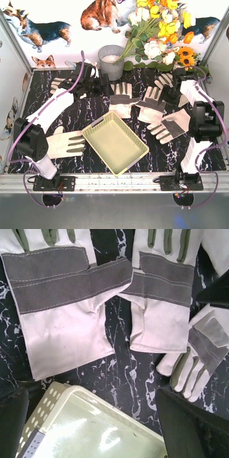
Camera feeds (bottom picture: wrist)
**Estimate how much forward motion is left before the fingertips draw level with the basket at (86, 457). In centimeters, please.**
Estimated 4.3 cm.

